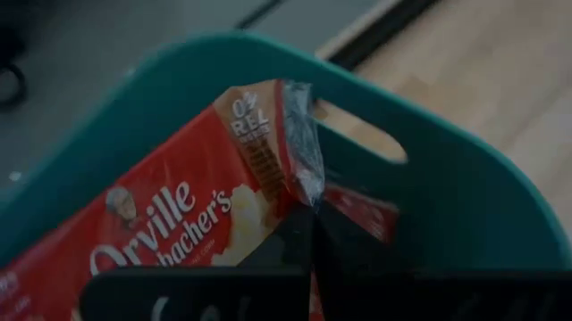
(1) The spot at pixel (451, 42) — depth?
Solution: approx. 25.4 cm
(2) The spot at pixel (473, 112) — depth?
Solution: approx. 22.7 cm
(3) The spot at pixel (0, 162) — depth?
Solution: approx. 141.4 cm
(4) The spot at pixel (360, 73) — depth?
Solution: approx. 25.9 cm
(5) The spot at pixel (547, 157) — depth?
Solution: approx. 20.6 cm
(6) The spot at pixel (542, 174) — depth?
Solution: approx. 20.4 cm
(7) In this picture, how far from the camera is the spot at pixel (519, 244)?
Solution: approx. 10.3 cm
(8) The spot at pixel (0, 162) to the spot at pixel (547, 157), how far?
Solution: approx. 200.9 cm
